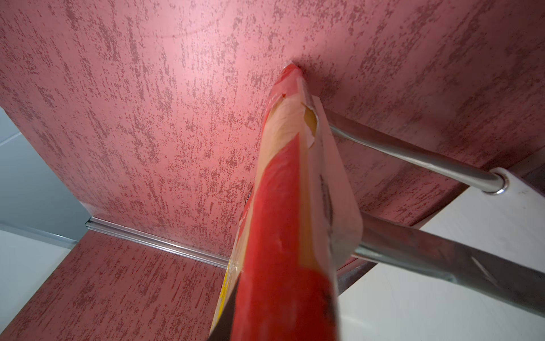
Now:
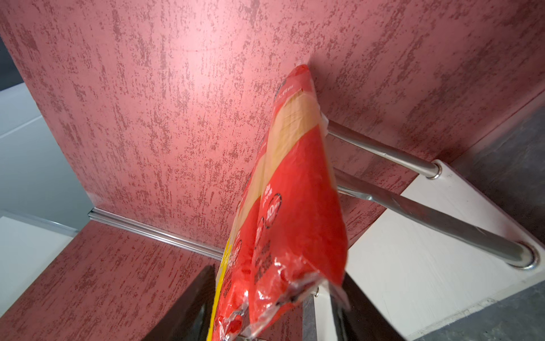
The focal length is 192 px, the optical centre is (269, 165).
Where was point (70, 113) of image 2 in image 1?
[42, 121]
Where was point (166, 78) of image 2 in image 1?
[141, 74]
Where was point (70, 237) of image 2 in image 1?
[67, 249]
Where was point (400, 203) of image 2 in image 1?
[496, 275]
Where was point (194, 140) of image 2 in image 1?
[184, 148]
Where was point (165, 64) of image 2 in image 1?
[138, 57]
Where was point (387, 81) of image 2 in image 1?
[434, 63]
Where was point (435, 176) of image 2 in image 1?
[498, 190]
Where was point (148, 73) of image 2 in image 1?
[118, 69]
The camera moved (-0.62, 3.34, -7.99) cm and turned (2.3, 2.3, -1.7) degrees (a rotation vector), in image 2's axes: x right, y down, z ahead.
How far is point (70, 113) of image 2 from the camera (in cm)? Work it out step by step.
In image 1: (42, 121)
Lens distortion: small
Corrected for the turn = (42, 121) rotated by (-2.3, -2.3, 1.7) degrees = (26, 120)
Parallax in x = 26 − 70 = -44 px
Pixels from centre = 26 − 269 = -243 px
Depth = (focal length × move right − pixels from centre × move ahead) ÷ parallax = (192 × (-0.62) − (-243) × (-7.99)) ÷ (-44) = (-119.04 − 1941.57) ÷ (-44) = -2060.61 ÷ (-44) = 46.8 cm
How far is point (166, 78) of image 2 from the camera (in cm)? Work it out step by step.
In image 1: (141, 74)
Lens distortion: small
Corrected for the turn = (141, 74) rotated by (-2.3, -2.3, 1.7) degrees = (135, 77)
Parallax in x = 135 − 166 = -31 px
Pixels from centre = 135 − 269 = -134 px
Depth = (focal length × move right − pixels from centre × move ahead) ÷ parallax = (192 × (-0.62) − (-134) × (-7.99)) ÷ (-31) = (-119.04 − 1070.66) ÷ (-31) = -1189.7 ÷ (-31) = 38.4 cm
